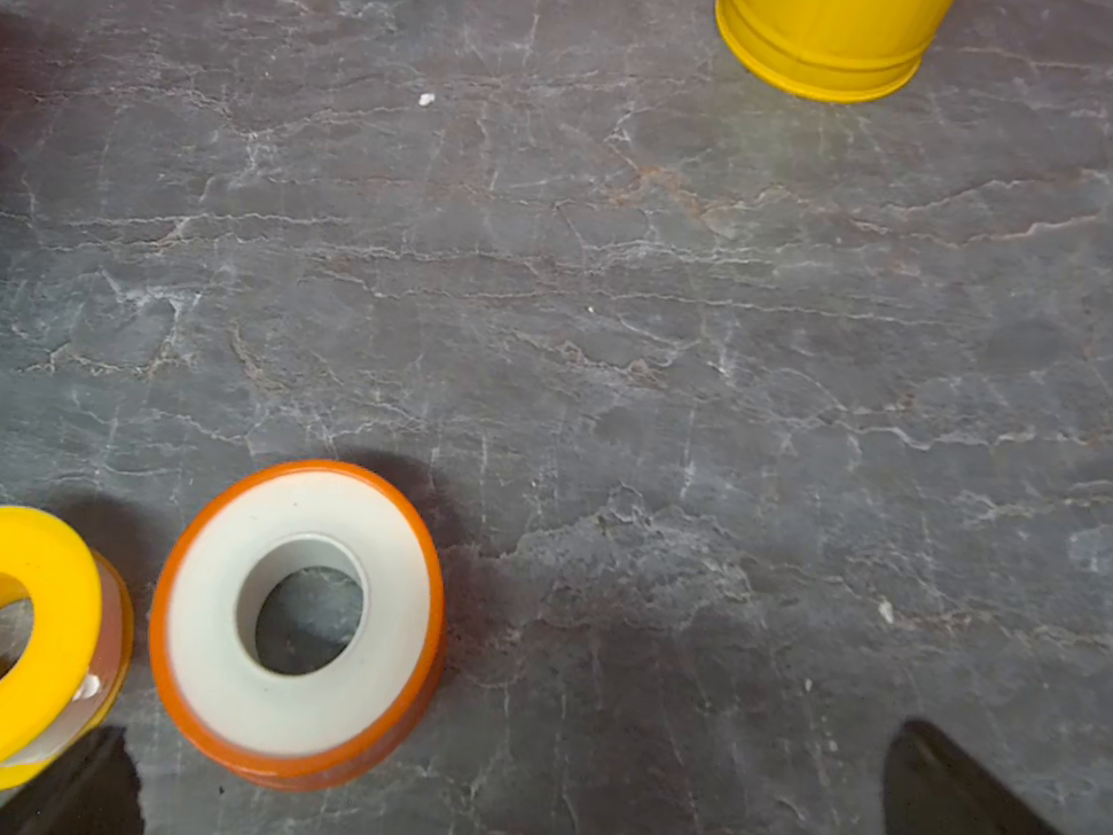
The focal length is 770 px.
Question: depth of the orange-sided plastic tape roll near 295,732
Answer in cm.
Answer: Around 17.5 cm.

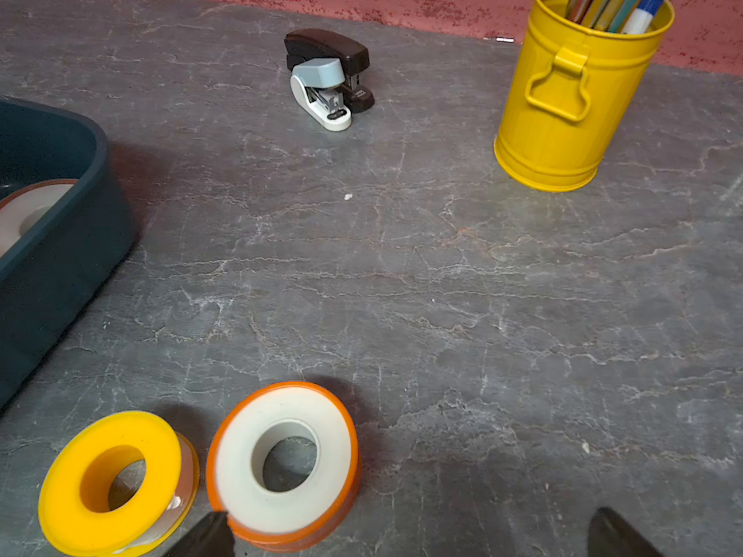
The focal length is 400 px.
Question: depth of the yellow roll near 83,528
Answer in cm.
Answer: Around 16.9 cm.

